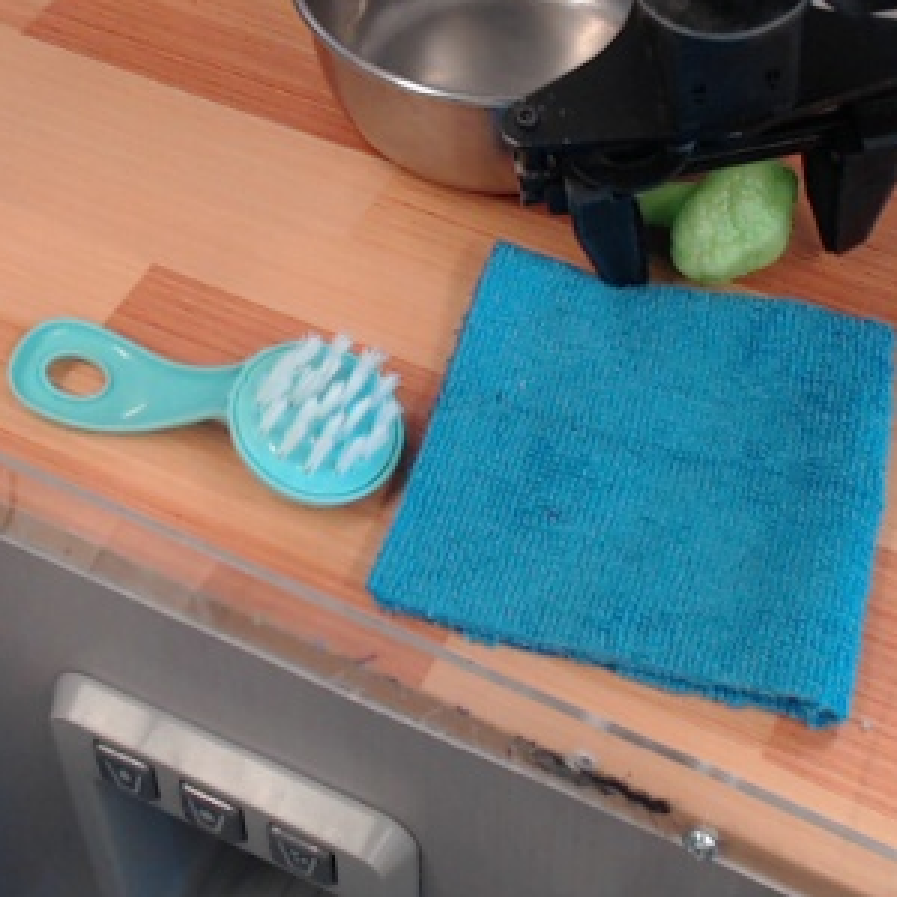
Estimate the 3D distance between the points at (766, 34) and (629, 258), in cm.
9.4
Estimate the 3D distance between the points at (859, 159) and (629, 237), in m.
0.057
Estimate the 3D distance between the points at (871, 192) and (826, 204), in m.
0.023
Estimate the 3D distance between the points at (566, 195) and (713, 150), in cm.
3.6
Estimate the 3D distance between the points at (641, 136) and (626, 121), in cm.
0.5
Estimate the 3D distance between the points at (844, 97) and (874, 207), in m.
0.044
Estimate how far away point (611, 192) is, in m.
0.418
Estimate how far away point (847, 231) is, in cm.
44.9
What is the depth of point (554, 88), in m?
0.416
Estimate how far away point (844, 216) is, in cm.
44.2
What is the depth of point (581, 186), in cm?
41.8
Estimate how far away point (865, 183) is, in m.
0.429
